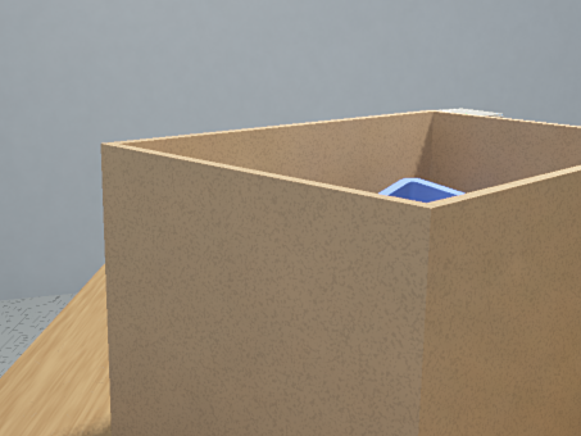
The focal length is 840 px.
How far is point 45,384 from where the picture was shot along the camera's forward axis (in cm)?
72.1

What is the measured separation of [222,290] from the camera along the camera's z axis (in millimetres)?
499

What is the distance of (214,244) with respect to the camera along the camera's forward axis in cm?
49.7

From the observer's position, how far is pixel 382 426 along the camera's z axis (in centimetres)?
42.8

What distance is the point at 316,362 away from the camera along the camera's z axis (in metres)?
0.454
